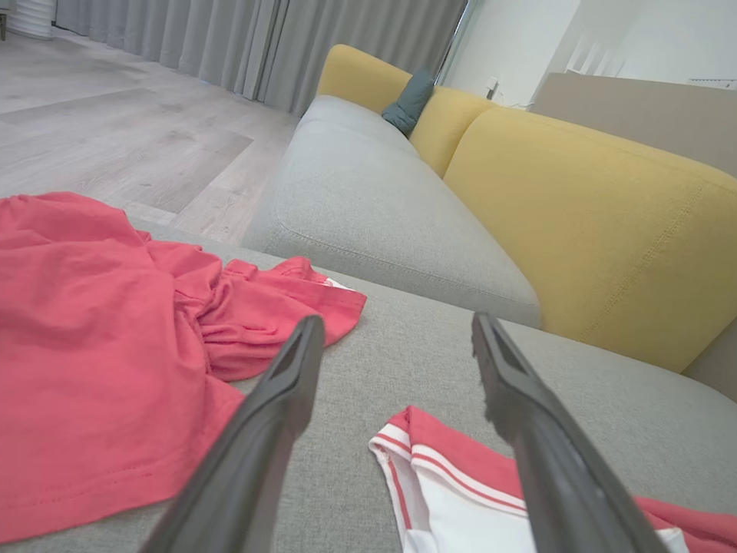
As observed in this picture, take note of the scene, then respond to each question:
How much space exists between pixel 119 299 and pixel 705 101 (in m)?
1.285

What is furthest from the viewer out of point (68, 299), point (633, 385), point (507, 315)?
point (507, 315)

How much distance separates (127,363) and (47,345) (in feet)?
0.137

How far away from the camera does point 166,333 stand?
206 mm

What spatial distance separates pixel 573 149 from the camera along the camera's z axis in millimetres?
860

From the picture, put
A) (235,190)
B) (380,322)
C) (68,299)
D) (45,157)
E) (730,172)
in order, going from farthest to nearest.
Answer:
(235,190)
(45,157)
(730,172)
(380,322)
(68,299)

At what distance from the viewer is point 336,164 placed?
88.7 centimetres

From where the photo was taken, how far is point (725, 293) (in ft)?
2.009

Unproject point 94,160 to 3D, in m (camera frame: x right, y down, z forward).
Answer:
(-0.900, -0.381, 1.286)

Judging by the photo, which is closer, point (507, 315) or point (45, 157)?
point (507, 315)

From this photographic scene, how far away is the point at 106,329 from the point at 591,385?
437 millimetres

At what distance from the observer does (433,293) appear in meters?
0.624

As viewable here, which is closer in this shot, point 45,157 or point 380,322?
point 380,322

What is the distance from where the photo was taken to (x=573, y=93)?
1.433m

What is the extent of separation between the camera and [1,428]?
0.168 meters

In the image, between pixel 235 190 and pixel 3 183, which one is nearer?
pixel 3 183

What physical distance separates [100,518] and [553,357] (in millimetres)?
424

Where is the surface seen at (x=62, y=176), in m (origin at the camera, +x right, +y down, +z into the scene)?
(-0.889, -0.292, 1.133)

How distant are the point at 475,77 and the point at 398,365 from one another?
2690 millimetres

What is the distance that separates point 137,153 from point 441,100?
1.427 metres

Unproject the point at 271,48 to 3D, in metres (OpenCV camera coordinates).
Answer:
(-0.809, -1.916, 3.244)

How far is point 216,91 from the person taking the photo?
122.58 inches

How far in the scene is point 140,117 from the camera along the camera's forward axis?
1.849 m
